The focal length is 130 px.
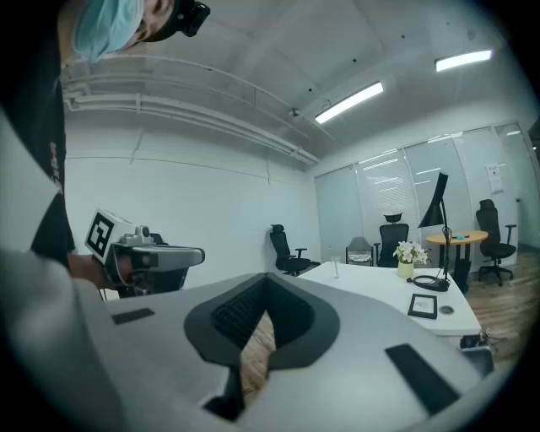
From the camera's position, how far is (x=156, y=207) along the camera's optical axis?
4.918 feet

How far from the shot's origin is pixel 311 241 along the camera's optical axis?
3278 millimetres

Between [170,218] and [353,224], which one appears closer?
[170,218]

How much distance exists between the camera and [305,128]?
9.805ft

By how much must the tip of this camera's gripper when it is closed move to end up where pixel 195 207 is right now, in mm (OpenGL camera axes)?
(-1182, 171, -1735)

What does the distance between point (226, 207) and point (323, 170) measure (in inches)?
102.66

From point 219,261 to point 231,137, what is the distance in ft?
7.868

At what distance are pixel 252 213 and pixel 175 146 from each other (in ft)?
6.019

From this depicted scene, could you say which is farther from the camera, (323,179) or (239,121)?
(323,179)

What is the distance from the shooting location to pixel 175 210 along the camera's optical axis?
1665 millimetres

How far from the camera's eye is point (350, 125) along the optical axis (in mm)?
2421

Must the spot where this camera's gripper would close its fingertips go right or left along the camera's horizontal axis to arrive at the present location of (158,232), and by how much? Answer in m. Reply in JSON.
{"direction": "left", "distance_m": 1.607}

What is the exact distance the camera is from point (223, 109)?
2203mm

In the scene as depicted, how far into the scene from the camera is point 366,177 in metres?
2.278

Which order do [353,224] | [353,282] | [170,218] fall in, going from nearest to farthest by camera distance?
[353,282], [170,218], [353,224]

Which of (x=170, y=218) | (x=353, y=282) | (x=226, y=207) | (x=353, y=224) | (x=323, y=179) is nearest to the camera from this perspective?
(x=353, y=282)

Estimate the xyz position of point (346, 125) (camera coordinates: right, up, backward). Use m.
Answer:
(1.778, 2.100, -2.369)

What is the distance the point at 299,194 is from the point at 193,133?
2.699 metres

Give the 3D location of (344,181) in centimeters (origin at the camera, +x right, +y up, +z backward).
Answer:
(173.6, 77.0, -269.5)

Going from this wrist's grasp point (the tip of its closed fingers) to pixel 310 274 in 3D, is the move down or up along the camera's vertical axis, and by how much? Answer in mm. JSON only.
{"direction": "down", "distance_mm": 369}

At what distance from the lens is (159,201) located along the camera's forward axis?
152.7 centimetres

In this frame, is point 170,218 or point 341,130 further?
point 341,130

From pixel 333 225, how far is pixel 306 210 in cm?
80.1

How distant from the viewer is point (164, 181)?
1587 mm

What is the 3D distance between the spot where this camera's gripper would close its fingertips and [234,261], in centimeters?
221.2

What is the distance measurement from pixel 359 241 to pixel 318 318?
9.332ft

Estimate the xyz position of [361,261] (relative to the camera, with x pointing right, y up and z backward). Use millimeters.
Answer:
(1514, -776, -1791)
